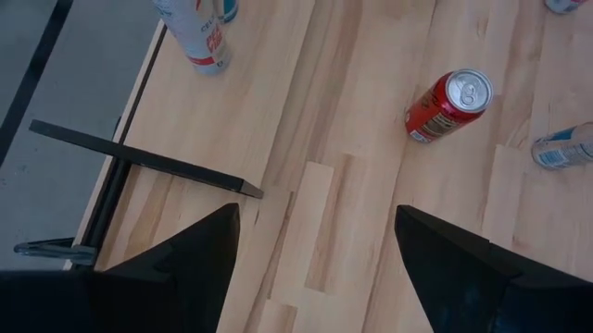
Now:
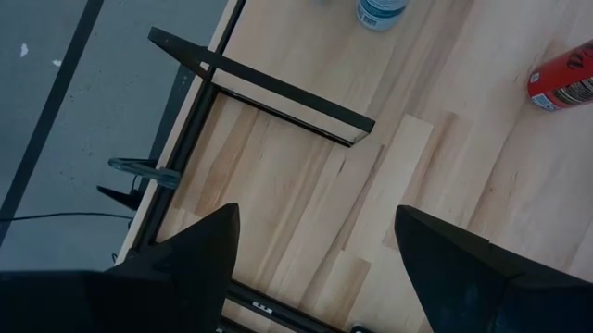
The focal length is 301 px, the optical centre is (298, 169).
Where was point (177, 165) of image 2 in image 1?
[93, 240]
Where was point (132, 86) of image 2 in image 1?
[71, 161]
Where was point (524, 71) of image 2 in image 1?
[401, 112]
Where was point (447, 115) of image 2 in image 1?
[344, 157]
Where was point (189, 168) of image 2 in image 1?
[108, 239]
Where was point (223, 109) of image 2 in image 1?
[138, 179]
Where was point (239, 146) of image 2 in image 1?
[156, 212]
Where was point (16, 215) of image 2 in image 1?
out of view
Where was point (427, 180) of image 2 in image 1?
[337, 219]
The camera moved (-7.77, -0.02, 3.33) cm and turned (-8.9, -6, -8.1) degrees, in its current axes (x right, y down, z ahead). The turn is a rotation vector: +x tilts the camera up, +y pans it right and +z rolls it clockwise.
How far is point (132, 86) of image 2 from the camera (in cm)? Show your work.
Match in image 1: (71, 161)
Lens distortion: small
With the camera's turn undone = (71, 161) rotated by (8.9, 6, 8.1) degrees = (119, 87)
Parallax in x = 119 − 132 = -13 px
Pixels from centre = 119 − 298 = -179 px
Depth = (focal length × move right − pixels from centre × move ahead) ÷ parallax = (301 × (-7.77) − (-179) × 3.33) ÷ (-13) = (-2338.77 − (-596.07)) ÷ (-13) = -1742.7 ÷ (-13) = 134.1 cm
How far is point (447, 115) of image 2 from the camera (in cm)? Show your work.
Match in image 1: (344, 157)
Lens distortion: small
With the camera's turn undone = (344, 157) rotated by (8.9, 6, 8.1) degrees = (383, 118)
Parallax in x = 383 − 447 = -64 px
Pixels from centre = 383 − 298 = 85 px
Depth = (focal length × move right − pixels from centre × move ahead) ÷ parallax = (301 × (-7.77) − 85 × 3.33) ÷ (-64) = (-2338.77 − 283.05) ÷ (-64) = -2621.82 ÷ (-64) = 41.0 cm
